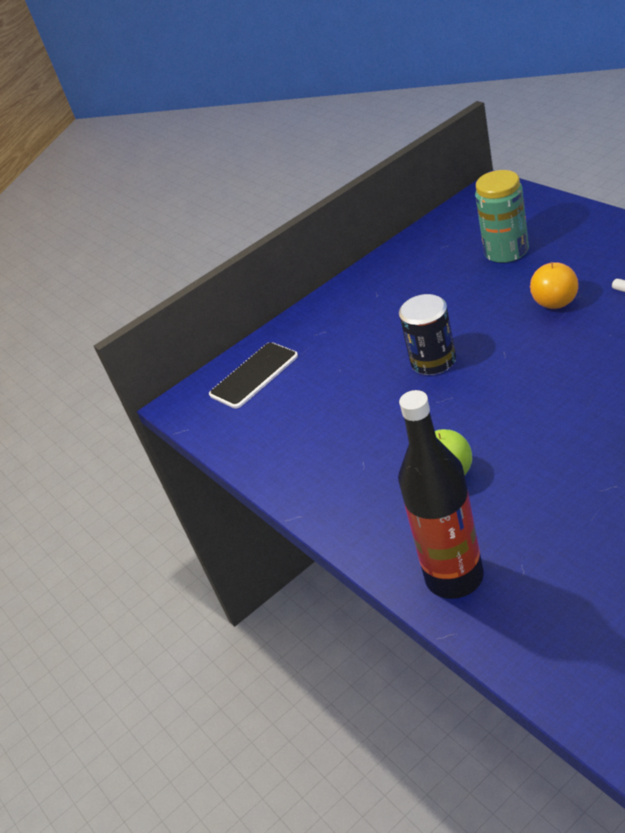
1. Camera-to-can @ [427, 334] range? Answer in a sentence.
I'd say 148 cm.
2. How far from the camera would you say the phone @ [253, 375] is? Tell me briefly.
Around 164 cm.
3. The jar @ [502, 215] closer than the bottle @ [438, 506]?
no
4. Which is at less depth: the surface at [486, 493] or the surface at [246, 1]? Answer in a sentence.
The surface at [486, 493] is in front.
